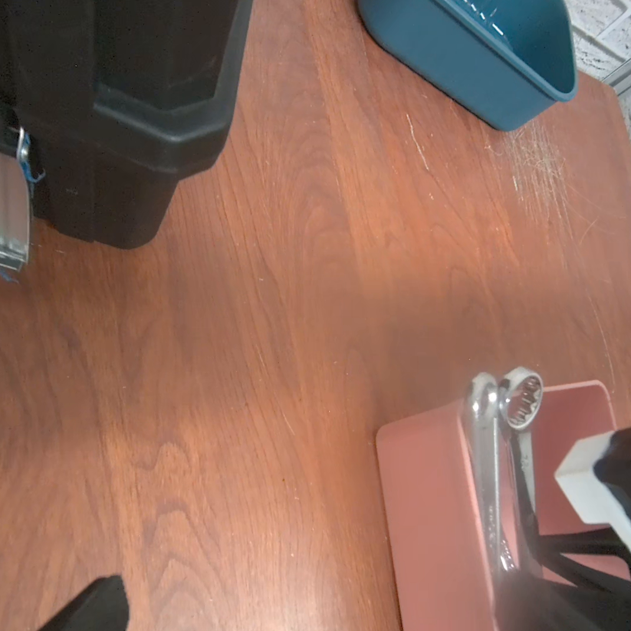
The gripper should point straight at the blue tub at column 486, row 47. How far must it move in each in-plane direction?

right 14.7 centimetres, up 15.6 centimetres

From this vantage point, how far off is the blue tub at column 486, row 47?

roughly 34.3 centimetres

